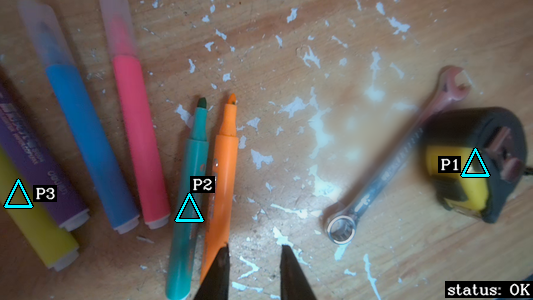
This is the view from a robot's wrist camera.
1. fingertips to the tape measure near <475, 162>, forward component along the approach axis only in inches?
1.9
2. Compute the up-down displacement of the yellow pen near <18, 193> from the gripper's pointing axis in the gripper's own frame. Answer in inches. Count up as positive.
0.5
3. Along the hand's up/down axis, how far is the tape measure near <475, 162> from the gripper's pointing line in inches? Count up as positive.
0.7
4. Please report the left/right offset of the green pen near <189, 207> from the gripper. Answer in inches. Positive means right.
-1.5
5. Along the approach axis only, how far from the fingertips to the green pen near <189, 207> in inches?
1.4
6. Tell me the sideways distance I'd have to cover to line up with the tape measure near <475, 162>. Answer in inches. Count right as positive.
5.7
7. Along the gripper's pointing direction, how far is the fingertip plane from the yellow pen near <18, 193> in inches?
1.1
